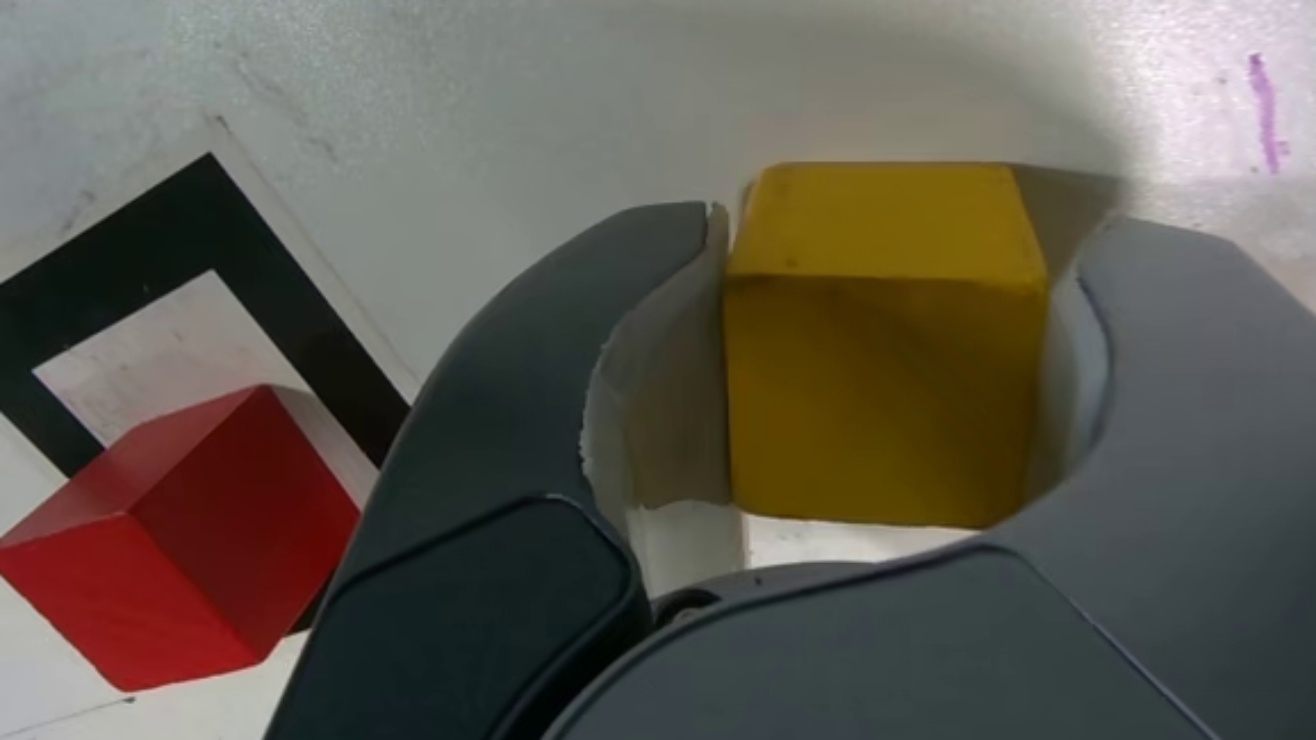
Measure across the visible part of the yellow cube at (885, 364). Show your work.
Real size ≈ 5.4 cm
Edges: (885, 165), (885, 522)
Size in pixels = 522 - 165 = 357 px
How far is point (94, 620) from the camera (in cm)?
16.7
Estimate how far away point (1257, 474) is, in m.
0.07
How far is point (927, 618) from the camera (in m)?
0.06
